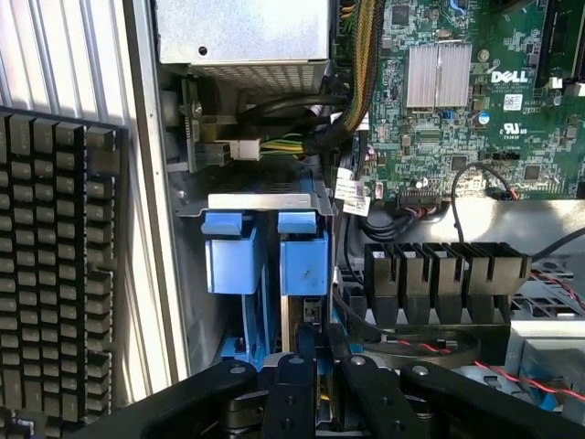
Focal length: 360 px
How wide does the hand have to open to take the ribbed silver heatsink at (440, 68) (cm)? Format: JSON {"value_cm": 4.3}
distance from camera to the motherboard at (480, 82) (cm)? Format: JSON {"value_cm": 26.7}
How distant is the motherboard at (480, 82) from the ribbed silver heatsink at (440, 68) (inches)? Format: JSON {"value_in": 1.4}
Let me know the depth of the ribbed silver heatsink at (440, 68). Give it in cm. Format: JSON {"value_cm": 25.7}
